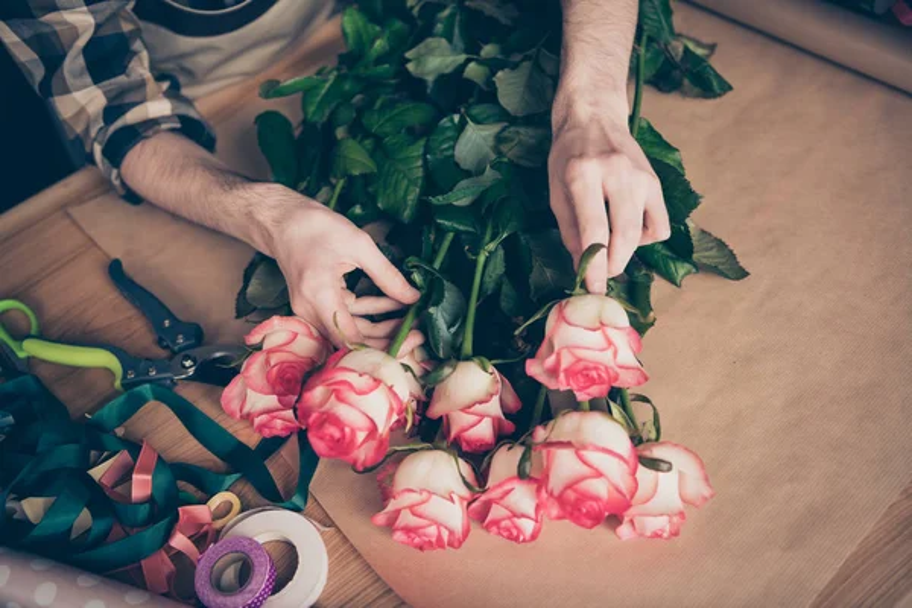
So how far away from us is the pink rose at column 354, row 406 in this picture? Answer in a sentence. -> The estimated depth of the pink rose at column 354, row 406 from the camera is 703 millimeters.
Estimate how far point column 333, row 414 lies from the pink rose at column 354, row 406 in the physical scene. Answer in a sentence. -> In the real scene, the pink rose at column 354, row 406 and point column 333, row 414 are separated by 18 millimeters, point to point.
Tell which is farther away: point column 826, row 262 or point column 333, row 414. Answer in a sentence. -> Of point column 826, row 262 and point column 333, row 414, the one farther from the camera is point column 826, row 262.
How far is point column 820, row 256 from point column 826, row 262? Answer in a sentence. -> Between point column 820, row 256 and point column 826, row 262, the distance is 9 millimeters.
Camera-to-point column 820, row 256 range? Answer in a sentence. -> Point column 820, row 256 lies at roughly 962 millimeters from the camera.
